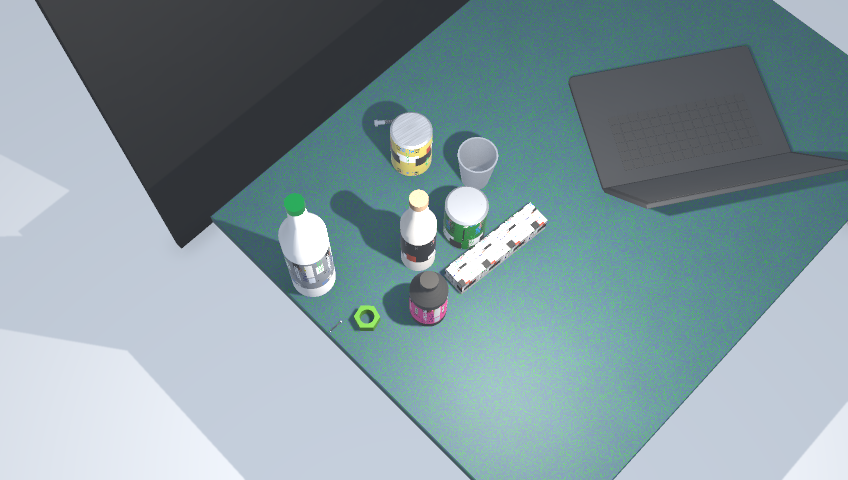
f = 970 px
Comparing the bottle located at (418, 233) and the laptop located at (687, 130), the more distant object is the laptop.
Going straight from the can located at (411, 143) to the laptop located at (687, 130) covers 53 centimeters.
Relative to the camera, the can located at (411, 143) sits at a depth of 166 centimeters.
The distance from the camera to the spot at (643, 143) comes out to 177 centimeters.
